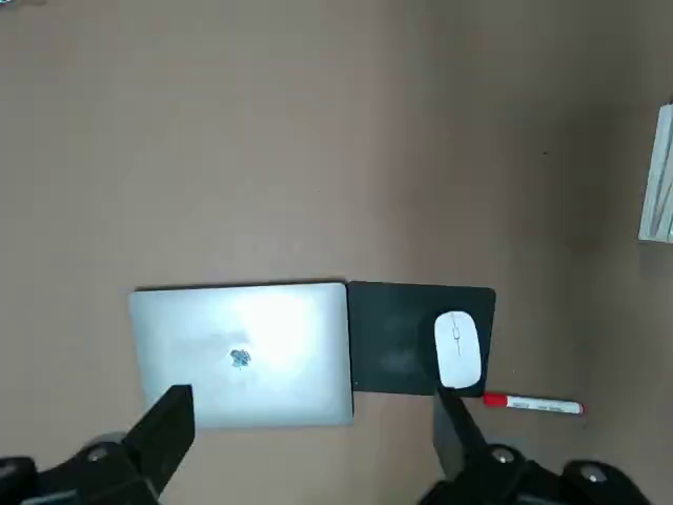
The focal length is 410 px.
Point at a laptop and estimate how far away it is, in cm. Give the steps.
Location: (260, 351)
Opposite edges: (139, 361), (348, 353)
Size in pixels = √((348 - 139)² + (361 - 353)²) = 209 px
Actual size ≈ 30.2 cm
Depth = focal length × actual size / size in pixels = 410 × 30.2 / 209 = 59.2 cm
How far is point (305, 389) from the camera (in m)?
0.583
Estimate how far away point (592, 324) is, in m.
0.567
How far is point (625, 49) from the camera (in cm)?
50.9
